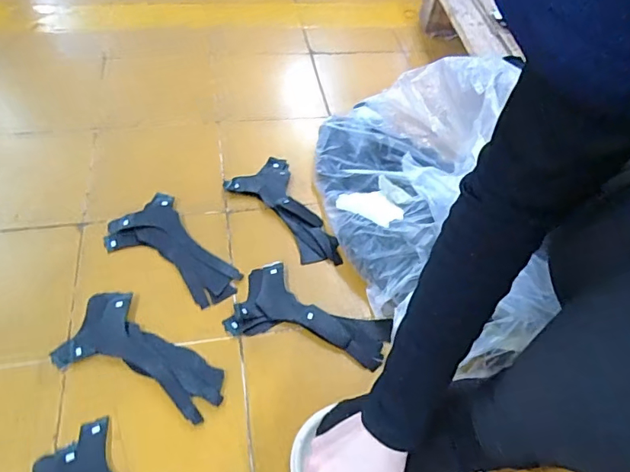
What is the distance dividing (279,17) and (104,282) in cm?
69.8

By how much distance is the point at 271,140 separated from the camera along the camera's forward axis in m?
0.788

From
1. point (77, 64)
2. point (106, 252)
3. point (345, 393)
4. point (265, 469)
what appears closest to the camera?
point (265, 469)

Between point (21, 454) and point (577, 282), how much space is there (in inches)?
21.16

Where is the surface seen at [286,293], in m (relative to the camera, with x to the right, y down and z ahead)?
(-0.037, 0.075, 0.607)

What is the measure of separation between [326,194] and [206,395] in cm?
32.7

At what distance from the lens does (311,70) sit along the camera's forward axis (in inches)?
36.18

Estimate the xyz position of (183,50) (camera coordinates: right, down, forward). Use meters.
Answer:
(-0.256, -0.362, 0.909)

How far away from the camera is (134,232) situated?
64.1 centimetres

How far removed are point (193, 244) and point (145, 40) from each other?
1.616 feet

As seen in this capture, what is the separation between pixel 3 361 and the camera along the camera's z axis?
0.531 m

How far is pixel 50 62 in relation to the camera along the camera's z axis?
822mm

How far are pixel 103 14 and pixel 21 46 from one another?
0.555ft

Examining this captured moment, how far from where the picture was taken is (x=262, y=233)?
0.670 meters

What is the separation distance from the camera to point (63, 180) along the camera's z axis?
707mm

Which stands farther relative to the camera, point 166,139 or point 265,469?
point 166,139

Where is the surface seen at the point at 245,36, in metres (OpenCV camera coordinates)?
(-0.143, -0.411, 0.960)

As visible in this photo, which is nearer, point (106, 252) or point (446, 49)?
point (106, 252)

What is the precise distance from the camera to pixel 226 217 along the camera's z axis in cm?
68.1

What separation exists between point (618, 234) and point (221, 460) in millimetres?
422

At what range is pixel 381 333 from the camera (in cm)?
58.6

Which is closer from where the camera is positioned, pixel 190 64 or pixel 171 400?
pixel 171 400

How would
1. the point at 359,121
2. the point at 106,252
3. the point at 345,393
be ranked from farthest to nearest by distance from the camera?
the point at 359,121 > the point at 106,252 > the point at 345,393
